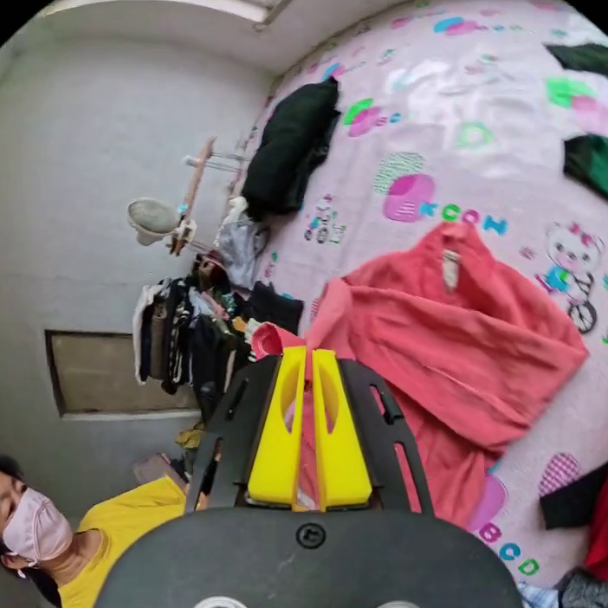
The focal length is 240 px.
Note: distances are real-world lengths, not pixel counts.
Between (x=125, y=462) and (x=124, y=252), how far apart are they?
229.2 cm

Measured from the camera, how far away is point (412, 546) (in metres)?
0.032

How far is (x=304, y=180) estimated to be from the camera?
913 millimetres

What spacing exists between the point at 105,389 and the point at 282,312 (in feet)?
7.209

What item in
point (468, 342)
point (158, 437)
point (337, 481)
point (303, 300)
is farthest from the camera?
point (158, 437)

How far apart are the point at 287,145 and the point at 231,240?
0.569 meters

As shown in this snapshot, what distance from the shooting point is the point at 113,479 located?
180.6 cm

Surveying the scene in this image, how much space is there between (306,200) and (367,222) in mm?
366

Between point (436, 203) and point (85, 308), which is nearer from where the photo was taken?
point (436, 203)

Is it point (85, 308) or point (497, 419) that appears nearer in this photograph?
point (497, 419)

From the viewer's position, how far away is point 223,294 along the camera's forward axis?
1.320 meters

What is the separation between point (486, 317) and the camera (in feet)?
1.099

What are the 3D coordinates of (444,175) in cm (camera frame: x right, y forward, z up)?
(31.8, 47.4, 30.7)

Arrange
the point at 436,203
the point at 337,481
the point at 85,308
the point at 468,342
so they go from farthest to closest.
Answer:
the point at 85,308, the point at 436,203, the point at 468,342, the point at 337,481

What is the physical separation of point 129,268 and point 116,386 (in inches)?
46.76

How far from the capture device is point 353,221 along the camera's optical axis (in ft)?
2.268

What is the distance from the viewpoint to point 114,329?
5.543ft

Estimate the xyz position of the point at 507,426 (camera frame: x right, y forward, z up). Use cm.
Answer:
(31.8, 26.3, -17.2)

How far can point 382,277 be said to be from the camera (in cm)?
53.0

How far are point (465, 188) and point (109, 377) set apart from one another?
2.725 metres

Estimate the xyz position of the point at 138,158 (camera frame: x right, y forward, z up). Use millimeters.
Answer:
(-1170, 1371, 1108)

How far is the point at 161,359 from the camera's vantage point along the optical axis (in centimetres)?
100.6

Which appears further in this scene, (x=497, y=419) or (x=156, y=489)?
(x=156, y=489)
